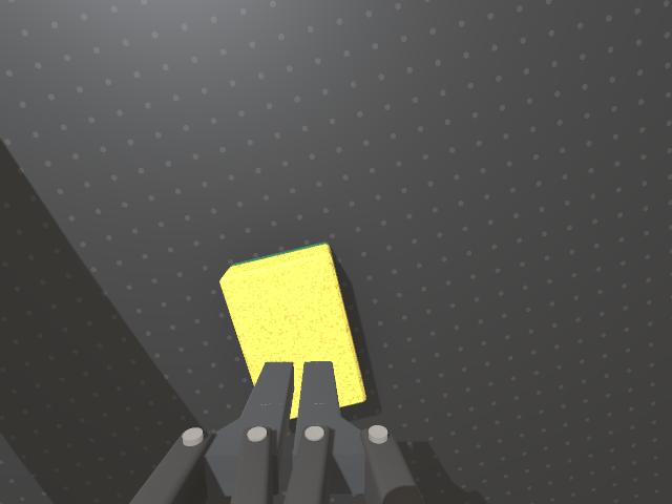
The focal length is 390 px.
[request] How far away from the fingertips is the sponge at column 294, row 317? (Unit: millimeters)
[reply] 106 mm
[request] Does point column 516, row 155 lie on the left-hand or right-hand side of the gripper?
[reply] right
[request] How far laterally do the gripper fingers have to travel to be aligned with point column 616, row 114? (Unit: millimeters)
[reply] right 194 mm
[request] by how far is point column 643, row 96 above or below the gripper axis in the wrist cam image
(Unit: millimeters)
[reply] up 112 mm
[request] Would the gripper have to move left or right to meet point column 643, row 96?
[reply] right
